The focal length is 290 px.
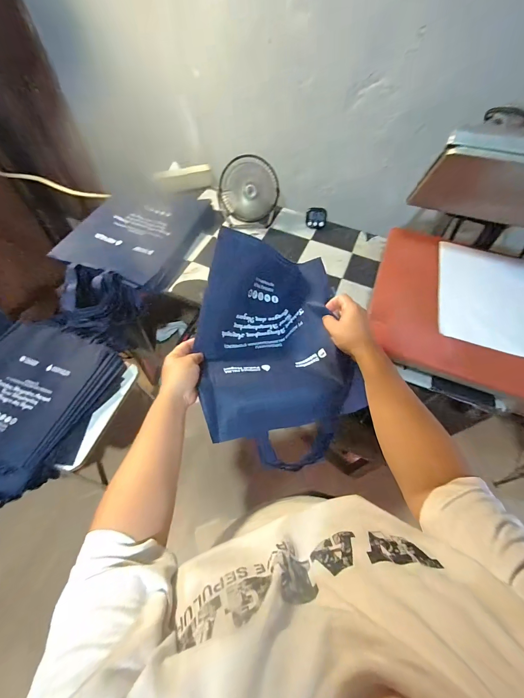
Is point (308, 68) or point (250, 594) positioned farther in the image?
point (308, 68)

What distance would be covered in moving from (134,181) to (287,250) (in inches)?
24.78

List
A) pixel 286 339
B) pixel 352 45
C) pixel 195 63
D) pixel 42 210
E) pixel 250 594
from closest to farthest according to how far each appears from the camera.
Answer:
1. pixel 250 594
2. pixel 286 339
3. pixel 352 45
4. pixel 195 63
5. pixel 42 210

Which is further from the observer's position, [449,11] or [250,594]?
[449,11]

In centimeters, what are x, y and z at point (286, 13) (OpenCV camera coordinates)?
(6.3, -86.5, 75.4)

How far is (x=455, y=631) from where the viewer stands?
0.175 m

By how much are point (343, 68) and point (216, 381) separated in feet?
3.071

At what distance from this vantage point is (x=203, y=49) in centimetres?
85.1

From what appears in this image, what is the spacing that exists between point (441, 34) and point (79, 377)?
4.328 feet

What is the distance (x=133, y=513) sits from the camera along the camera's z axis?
316 millimetres

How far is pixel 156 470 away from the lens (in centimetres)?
36.0

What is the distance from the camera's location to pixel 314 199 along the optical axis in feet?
3.489

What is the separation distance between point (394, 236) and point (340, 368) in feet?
1.320

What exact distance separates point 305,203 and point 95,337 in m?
0.894

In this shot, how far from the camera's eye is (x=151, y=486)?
34.6cm

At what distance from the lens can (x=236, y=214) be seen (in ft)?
3.082

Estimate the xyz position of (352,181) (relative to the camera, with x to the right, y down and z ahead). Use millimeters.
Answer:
(303, -558, 973)

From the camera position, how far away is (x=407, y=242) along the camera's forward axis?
0.679 meters

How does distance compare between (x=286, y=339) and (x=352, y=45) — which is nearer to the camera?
(x=286, y=339)

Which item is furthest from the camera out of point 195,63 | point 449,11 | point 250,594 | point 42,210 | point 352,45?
point 42,210

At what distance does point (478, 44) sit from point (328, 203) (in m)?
0.493

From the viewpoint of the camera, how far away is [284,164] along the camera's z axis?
1.019m

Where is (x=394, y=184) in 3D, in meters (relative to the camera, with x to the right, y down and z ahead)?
(0.411, -0.513, 0.910)
